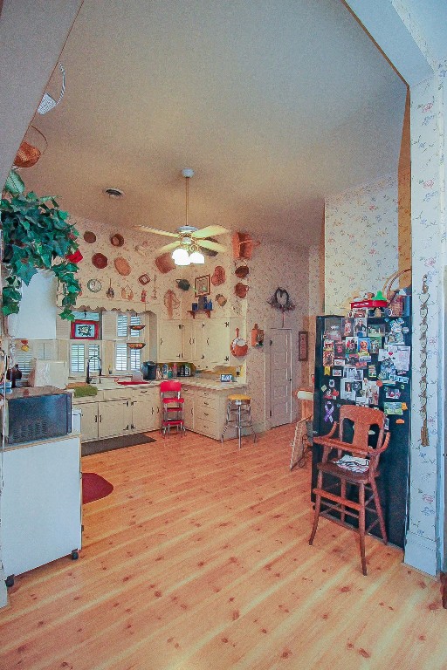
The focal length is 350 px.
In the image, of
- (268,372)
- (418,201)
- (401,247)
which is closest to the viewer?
(418,201)

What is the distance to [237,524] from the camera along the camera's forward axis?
115 inches

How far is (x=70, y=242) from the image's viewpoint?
2.25m

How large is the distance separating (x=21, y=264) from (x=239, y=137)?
217 cm

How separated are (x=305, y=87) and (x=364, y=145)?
1010mm

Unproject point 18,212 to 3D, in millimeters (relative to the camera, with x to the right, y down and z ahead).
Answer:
(-1181, -708, 2045)

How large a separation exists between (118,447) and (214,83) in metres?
4.35

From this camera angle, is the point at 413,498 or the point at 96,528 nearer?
the point at 413,498

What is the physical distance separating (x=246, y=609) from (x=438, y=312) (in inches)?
84.5

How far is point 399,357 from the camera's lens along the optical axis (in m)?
2.62

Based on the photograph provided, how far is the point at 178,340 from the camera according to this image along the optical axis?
6488mm

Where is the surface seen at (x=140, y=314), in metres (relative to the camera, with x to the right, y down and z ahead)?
(-1.46, -0.36, 6.29)

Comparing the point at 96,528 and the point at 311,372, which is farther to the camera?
the point at 311,372

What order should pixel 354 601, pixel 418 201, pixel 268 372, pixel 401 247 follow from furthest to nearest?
pixel 268 372 > pixel 401 247 > pixel 418 201 > pixel 354 601

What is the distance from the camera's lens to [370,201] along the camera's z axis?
3.96 meters

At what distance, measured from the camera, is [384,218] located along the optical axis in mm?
3844

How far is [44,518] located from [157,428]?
140 inches

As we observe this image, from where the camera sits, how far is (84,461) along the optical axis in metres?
4.40

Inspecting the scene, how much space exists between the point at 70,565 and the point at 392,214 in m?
4.26

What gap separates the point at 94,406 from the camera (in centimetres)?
510

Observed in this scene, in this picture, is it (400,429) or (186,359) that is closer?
(400,429)

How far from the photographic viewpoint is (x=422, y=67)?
7.59 feet

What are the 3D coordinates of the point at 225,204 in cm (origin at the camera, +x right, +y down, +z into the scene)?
(3, -171, 466)
